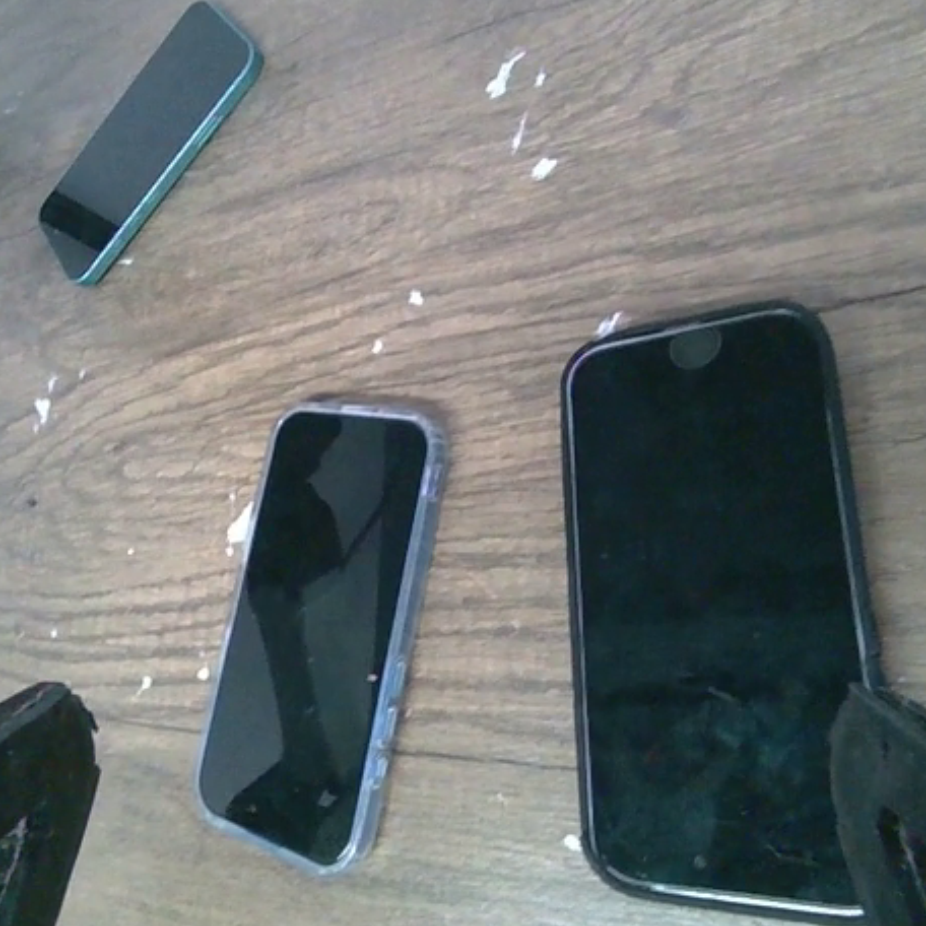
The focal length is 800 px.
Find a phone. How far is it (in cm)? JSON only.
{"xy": [206, 63], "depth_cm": 37.7}
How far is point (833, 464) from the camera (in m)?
0.20
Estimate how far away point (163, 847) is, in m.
0.30
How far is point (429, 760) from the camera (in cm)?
24.9
